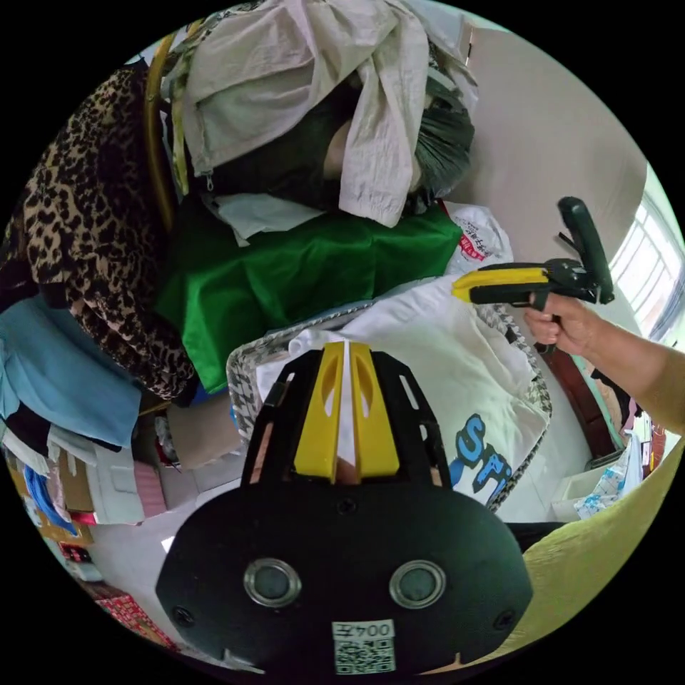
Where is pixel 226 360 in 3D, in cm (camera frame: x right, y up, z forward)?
(-18.5, -1.8, 28.5)

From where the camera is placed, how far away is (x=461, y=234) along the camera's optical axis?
1.361 ft

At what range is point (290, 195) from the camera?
0.24 meters

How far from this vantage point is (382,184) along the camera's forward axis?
211 millimetres

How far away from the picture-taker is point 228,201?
222 mm

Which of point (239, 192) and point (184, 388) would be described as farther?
point (184, 388)

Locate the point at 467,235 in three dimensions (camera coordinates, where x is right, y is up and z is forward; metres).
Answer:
(0.334, 0.310, 0.436)

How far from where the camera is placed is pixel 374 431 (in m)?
0.07

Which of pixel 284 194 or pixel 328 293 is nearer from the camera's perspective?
pixel 284 194

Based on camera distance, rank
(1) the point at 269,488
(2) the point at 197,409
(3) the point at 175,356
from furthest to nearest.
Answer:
(2) the point at 197,409, (3) the point at 175,356, (1) the point at 269,488

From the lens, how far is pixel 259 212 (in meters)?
0.24

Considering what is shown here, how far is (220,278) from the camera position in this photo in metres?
0.24

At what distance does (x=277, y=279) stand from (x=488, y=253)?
0.53 m

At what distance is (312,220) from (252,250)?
11.2cm

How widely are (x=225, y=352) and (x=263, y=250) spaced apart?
0.536 ft

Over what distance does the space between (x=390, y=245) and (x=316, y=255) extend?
14.4cm

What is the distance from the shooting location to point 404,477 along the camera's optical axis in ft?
0.19

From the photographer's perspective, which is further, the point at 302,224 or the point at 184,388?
the point at 184,388

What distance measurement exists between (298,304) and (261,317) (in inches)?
2.61

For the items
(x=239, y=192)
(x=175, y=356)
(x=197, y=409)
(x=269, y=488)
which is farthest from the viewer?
(x=197, y=409)

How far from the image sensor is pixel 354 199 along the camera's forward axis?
238 mm

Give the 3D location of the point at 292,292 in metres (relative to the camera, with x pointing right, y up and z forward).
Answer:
(-0.083, 0.090, 0.307)

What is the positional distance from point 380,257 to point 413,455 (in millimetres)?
346
